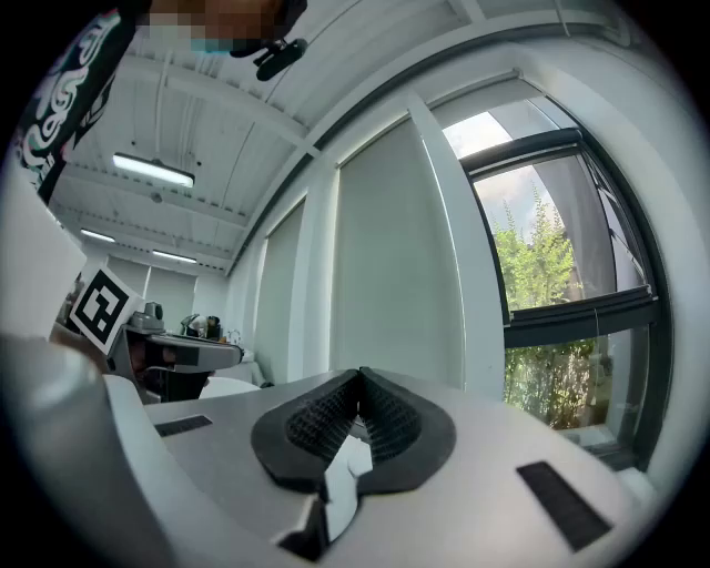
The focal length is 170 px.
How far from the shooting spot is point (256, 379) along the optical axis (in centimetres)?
166.6

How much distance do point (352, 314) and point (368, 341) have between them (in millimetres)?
207

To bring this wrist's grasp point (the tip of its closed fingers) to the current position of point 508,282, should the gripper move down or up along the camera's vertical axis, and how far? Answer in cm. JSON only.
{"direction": "up", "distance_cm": 6.1}

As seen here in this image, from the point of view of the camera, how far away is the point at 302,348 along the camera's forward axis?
3.396 feet

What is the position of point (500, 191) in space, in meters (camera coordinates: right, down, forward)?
(0.797, -0.512, 0.682)

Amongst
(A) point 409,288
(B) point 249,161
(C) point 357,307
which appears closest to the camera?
(A) point 409,288

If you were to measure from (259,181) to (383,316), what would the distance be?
2619 millimetres

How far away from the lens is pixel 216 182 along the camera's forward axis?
1918 mm

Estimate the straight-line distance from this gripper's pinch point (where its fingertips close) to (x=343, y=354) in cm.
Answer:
102.9

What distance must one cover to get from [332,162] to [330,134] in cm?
35.1

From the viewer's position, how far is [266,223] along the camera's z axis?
253.7cm

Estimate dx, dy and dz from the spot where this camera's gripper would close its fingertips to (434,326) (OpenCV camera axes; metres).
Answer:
(0.350, 0.135, 0.581)

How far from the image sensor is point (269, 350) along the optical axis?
1.929 m

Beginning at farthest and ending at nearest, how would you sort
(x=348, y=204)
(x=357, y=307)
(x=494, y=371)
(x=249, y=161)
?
(x=249, y=161) > (x=348, y=204) > (x=357, y=307) > (x=494, y=371)

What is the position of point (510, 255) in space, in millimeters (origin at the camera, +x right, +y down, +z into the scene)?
(737, -136, 626)

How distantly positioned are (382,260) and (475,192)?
0.689 m

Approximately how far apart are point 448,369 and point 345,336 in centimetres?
64.5

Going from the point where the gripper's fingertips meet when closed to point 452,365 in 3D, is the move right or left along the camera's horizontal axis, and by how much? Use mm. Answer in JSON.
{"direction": "right", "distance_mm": 404}

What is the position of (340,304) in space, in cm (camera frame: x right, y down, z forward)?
(-11.3, 14.2, 115.2)

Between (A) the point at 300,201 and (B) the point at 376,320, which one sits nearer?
(B) the point at 376,320

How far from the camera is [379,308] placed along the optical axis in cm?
91.3

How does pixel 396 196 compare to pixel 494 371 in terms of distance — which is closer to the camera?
pixel 494 371

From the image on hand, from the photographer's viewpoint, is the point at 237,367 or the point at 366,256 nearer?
the point at 366,256

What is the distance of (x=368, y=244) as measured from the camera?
1057 mm

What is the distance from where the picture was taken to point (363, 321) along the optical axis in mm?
982

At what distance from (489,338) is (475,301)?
0.115m

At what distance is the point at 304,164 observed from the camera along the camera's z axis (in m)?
1.777
